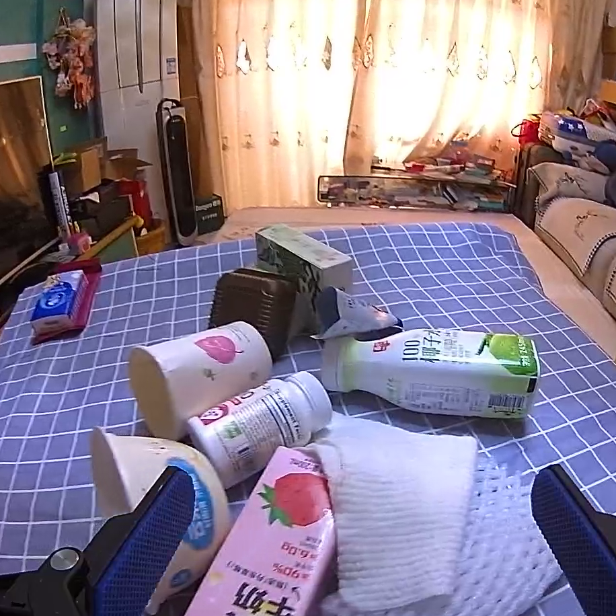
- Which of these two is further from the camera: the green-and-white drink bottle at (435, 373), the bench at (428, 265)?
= bench
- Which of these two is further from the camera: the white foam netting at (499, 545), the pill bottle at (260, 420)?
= pill bottle
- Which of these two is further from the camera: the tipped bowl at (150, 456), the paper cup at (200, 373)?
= paper cup
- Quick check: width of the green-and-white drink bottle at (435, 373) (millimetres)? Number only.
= 59
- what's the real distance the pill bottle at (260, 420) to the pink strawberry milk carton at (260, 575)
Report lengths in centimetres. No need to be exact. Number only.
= 9
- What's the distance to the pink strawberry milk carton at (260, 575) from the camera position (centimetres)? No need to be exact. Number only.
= 16
